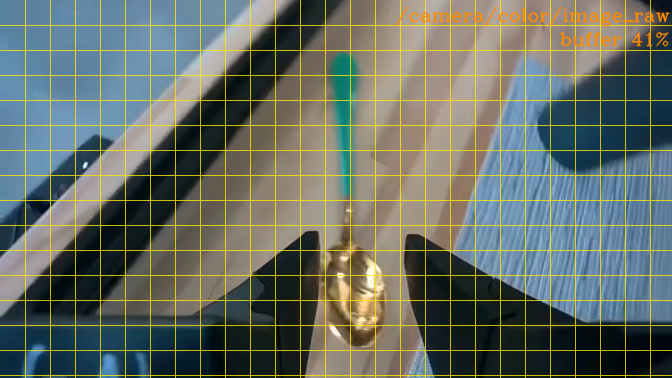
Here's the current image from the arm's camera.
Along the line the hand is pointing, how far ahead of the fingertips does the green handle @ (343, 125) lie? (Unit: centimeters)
10.3 cm.
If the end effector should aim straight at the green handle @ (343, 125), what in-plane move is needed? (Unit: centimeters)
0.8 cm to the left, 2.4 cm up.
